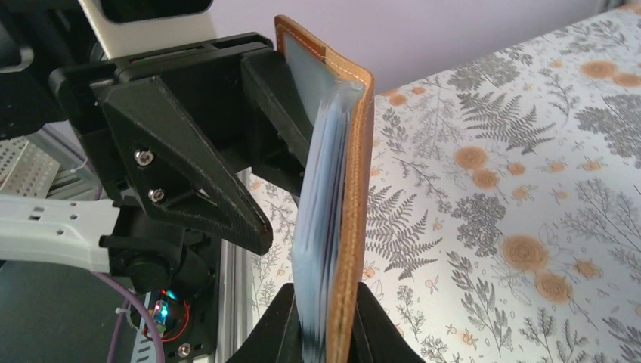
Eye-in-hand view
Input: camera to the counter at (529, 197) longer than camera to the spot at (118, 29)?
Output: Yes
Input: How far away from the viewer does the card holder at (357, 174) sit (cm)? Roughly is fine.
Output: 8 cm
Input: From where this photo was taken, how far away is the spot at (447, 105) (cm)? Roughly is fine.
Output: 51 cm
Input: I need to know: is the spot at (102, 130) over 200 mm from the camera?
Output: No
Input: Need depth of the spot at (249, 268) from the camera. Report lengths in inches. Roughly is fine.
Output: 17 in
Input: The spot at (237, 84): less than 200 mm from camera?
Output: Yes
